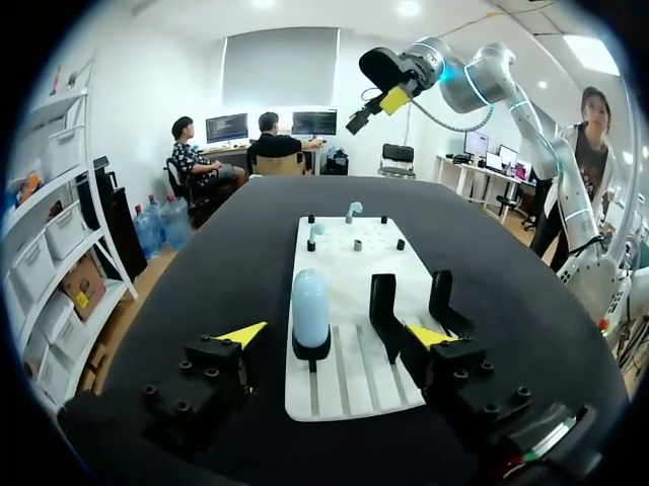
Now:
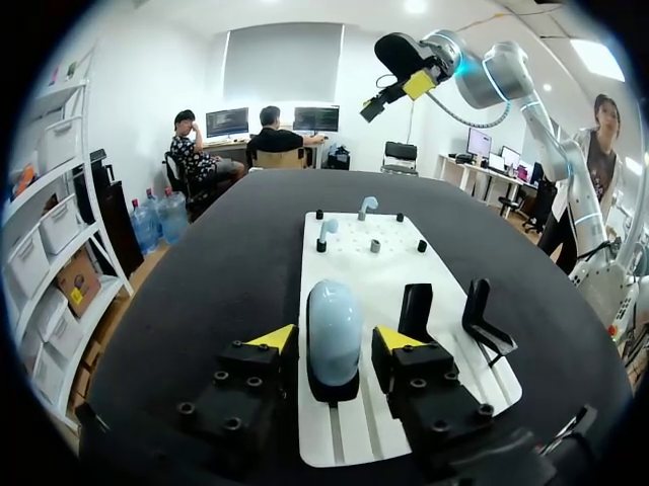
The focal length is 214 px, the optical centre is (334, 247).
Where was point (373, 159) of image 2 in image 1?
[371, 161]
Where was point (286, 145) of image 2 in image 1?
[285, 150]
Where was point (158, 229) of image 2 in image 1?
[161, 234]
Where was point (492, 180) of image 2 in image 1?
[490, 179]
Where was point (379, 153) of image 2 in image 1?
[377, 155]
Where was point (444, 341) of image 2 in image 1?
[410, 324]
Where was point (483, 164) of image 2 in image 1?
[480, 164]
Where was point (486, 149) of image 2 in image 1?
[483, 148]
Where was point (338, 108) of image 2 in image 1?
[335, 112]
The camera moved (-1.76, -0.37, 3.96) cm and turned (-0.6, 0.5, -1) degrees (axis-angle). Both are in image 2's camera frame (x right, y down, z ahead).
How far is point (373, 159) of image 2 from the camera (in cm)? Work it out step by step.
Same point in image 1: (371, 161)
Lens distortion: too large to triangulate
Depth ≈ 263.2 cm
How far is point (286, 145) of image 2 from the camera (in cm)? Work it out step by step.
Same point in image 1: (285, 150)
Lens distortion: too large to triangulate
Depth ≈ 150.6 cm
